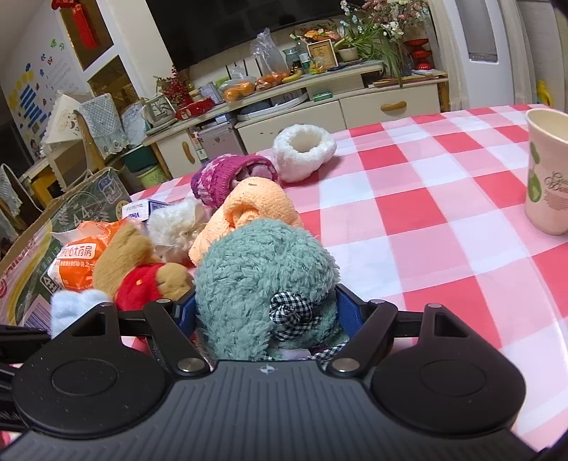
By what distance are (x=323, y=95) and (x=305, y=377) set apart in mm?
1276

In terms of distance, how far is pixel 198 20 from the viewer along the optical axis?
103.4cm

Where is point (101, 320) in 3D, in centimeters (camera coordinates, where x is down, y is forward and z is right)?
(2.8, 7.3, -6.1)

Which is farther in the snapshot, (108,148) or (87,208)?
(108,148)

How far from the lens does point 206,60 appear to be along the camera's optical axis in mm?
1242

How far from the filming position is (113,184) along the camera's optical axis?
1.038ft

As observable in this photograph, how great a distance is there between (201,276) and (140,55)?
5.993ft

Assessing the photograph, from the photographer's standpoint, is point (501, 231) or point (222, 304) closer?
point (222, 304)

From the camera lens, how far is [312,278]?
0.11 meters

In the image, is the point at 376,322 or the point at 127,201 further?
the point at 127,201

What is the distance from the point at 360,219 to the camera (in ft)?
0.74

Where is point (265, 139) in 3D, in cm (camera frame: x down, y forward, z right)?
(-48.6, 124.3, -6.3)

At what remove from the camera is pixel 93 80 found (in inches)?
52.30

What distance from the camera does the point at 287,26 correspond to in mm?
1053

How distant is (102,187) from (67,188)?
4.697ft

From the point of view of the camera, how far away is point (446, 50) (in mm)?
815

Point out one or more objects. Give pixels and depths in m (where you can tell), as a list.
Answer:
- red checked tablecloth (426, 220): 0.194 m
- white fluffy slipper (304, 149): 0.292 m
- paper cup (547, 177)
- green fluffy slipper (263, 270): 0.110 m

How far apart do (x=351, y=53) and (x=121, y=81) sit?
1.50m
